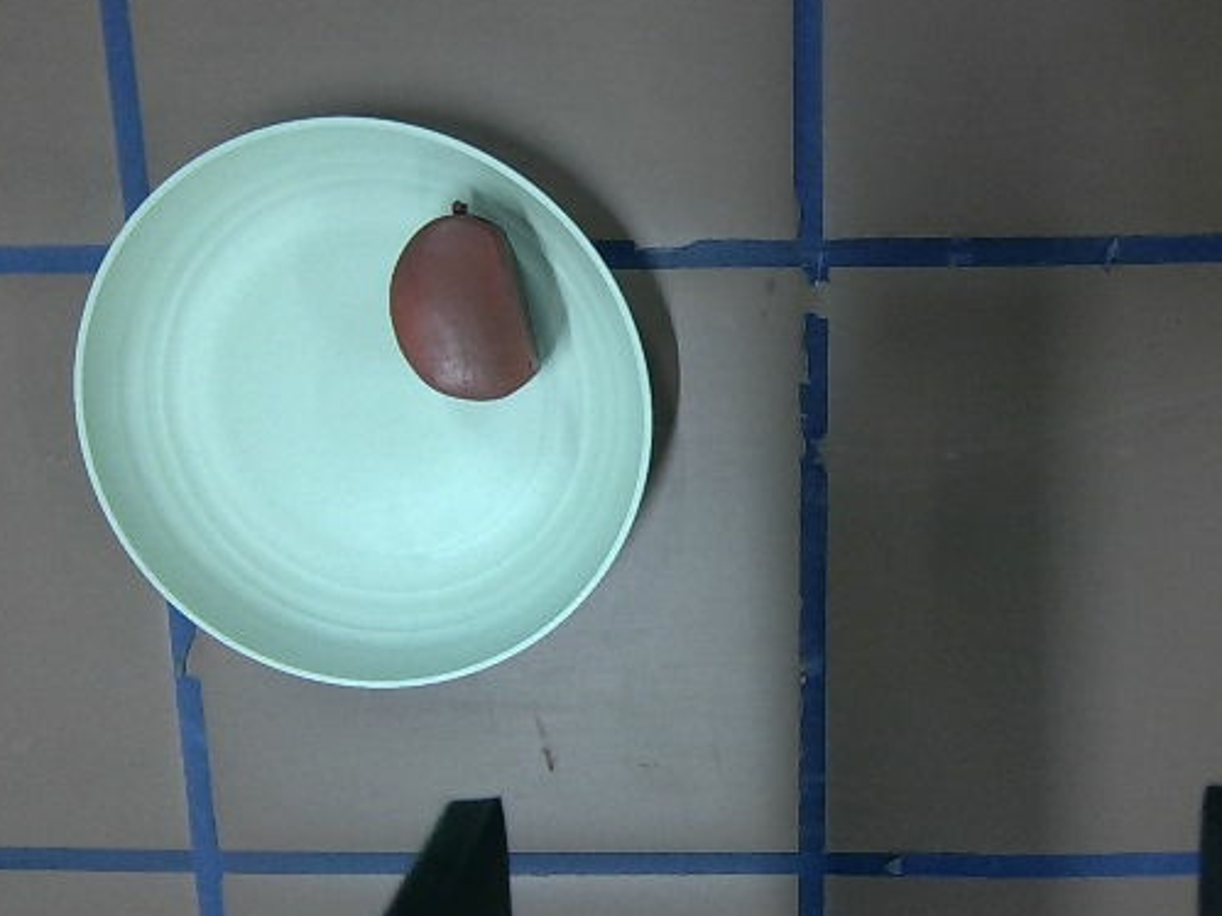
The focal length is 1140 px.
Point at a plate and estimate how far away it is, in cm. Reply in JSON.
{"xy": [373, 530], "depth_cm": 42.4}
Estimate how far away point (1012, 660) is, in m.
0.433
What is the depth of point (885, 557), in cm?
42.7
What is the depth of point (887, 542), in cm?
42.5
